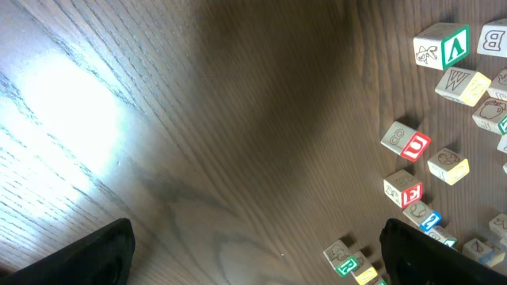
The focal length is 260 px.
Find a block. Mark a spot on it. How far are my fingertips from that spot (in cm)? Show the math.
Where the fingertips would meet: pixel (252, 234), depth ≈ 9.5 cm
Block: pixel (442, 42), depth ≈ 22.6 cm
Forward = object depth − fingertip depth = 22.6 − 9.5 = 13.1 cm
Right of the fingertips ≈ 16.7 cm
Down from the fingertips ≈ -12.3 cm
Total distance = √(forward² + right² + down²) = √(13.1² + 16.7² + (-12.3)²) = 24.5 cm
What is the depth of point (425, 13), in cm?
24.2
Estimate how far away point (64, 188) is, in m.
0.215
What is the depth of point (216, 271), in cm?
31.6
